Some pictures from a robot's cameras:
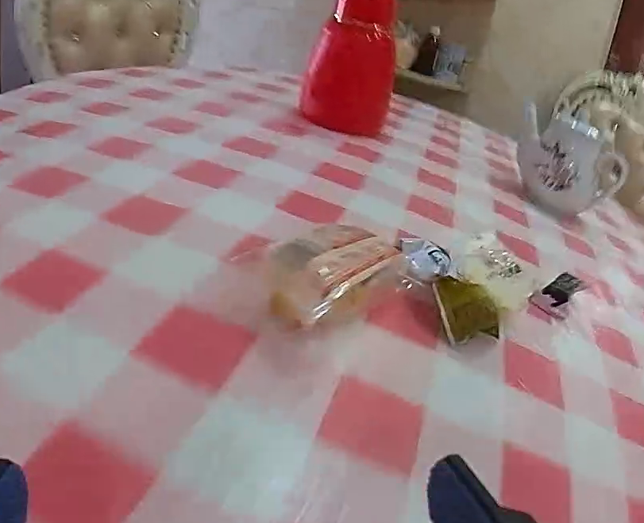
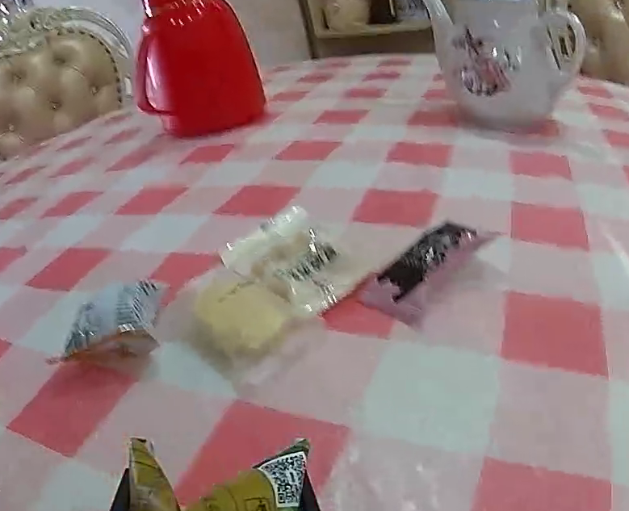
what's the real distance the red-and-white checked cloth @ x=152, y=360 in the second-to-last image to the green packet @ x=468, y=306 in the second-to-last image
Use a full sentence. The Euclidean distance from the red-and-white checked cloth @ x=152, y=360 in the second-to-last image to the green packet @ x=468, y=306 in the second-to-last image measures 8.7 in.
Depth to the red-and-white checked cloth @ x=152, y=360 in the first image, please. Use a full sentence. From the lens, the red-and-white checked cloth @ x=152, y=360 in the first image is about 10.1 in away.
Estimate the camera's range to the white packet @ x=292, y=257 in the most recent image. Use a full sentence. The distance between the lens and the white packet @ x=292, y=257 in the most recent image is 11.0 in.
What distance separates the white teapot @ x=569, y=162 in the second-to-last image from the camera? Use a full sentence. From the lens, the white teapot @ x=569, y=162 in the second-to-last image is about 25.9 in away.
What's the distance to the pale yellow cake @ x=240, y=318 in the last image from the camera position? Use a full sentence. The camera is separated from the pale yellow cake @ x=240, y=318 in the last image by 9.3 in.
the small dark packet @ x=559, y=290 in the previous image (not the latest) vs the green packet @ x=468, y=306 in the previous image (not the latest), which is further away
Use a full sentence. When the small dark packet @ x=559, y=290 in the previous image (not the latest) and the green packet @ x=468, y=306 in the previous image (not the latest) are compared by camera distance, the farther is the small dark packet.
